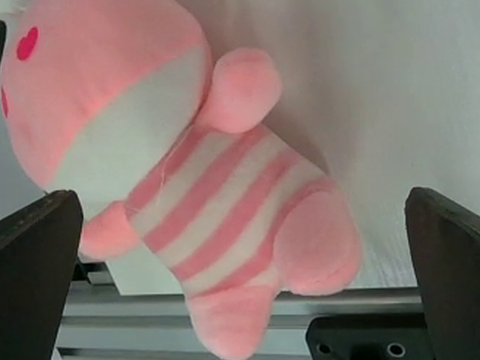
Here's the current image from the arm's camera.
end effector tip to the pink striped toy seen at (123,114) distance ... 8.5cm
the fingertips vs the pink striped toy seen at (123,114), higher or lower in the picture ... lower
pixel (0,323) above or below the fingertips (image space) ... below
